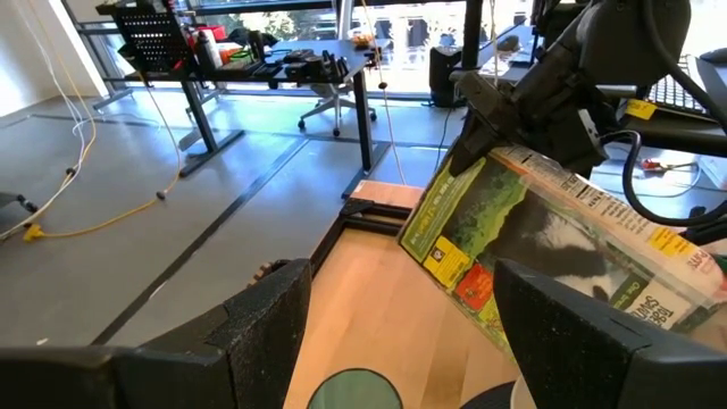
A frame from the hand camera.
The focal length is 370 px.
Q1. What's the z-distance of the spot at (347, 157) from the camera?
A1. 276.3 cm

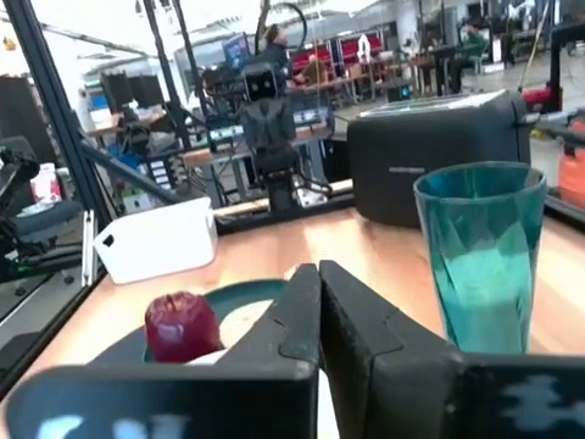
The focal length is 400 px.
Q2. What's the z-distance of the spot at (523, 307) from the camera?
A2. 31.4 cm

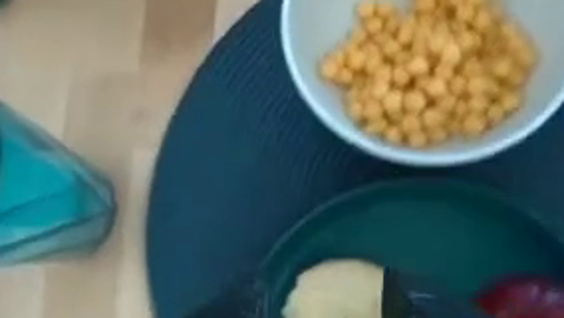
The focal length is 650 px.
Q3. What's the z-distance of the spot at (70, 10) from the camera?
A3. 43.0 cm

